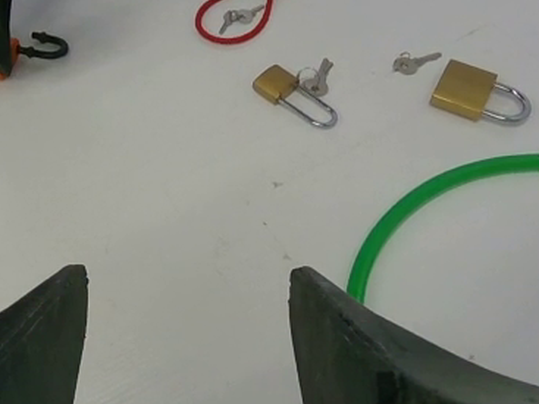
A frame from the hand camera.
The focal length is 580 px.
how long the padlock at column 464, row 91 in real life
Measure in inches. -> 2.8 in
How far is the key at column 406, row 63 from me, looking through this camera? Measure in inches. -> 19.1 in
